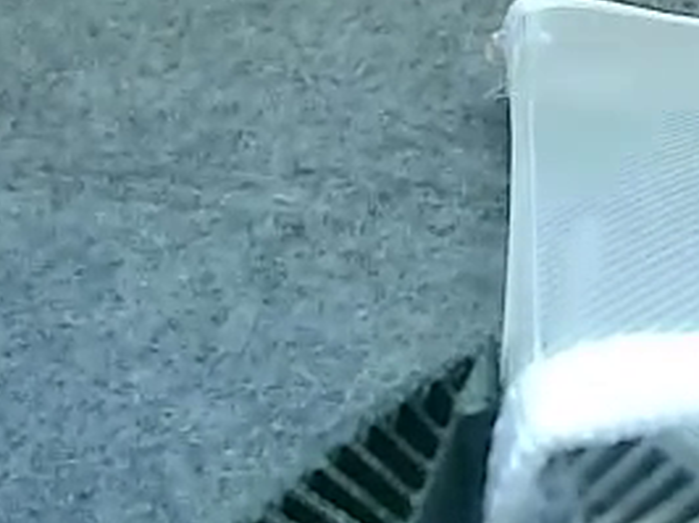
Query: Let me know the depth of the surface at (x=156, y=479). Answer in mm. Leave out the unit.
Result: 284
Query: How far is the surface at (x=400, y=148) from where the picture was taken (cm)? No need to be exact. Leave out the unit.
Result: 30
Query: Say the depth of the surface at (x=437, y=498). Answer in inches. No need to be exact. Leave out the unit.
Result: 4
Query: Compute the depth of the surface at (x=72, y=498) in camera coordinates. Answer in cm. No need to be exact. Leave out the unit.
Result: 29
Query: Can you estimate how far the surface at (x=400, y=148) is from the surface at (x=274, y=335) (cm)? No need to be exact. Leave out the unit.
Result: 6
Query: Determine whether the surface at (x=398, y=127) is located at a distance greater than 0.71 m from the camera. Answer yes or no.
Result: No.
